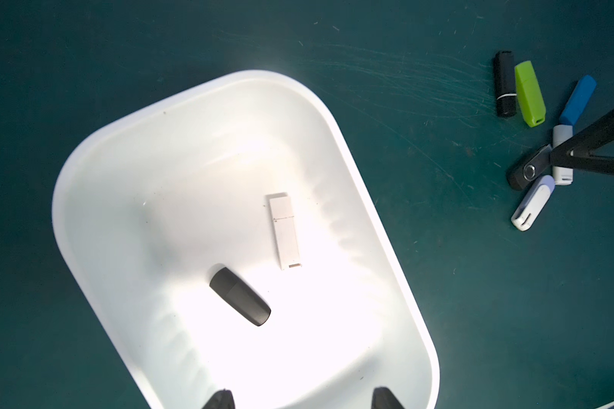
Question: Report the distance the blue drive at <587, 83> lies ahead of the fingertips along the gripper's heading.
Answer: 9.6 in

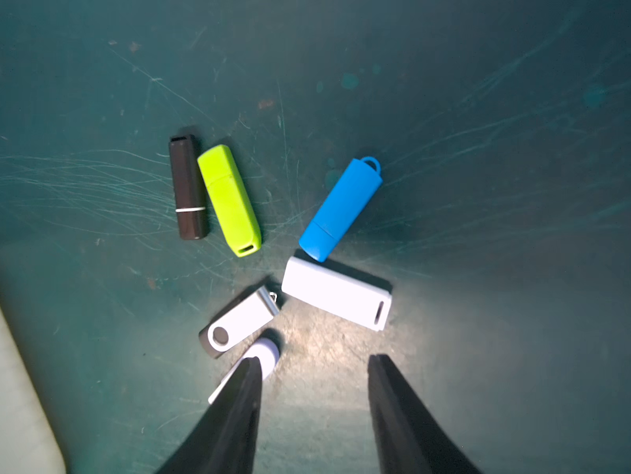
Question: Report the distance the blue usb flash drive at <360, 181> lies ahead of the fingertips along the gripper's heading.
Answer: 2.5 in

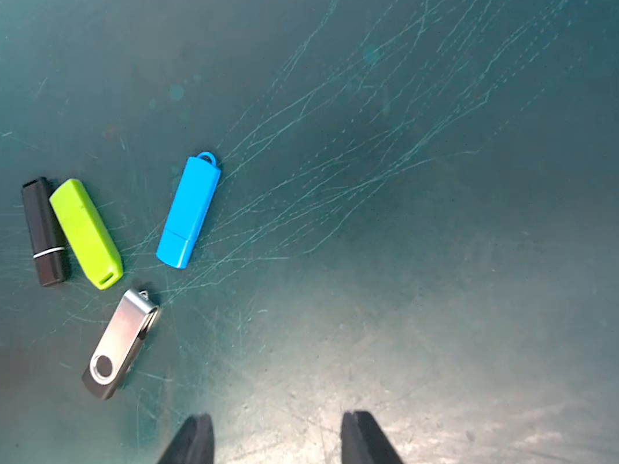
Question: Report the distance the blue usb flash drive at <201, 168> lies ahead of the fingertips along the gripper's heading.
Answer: 4.8 in

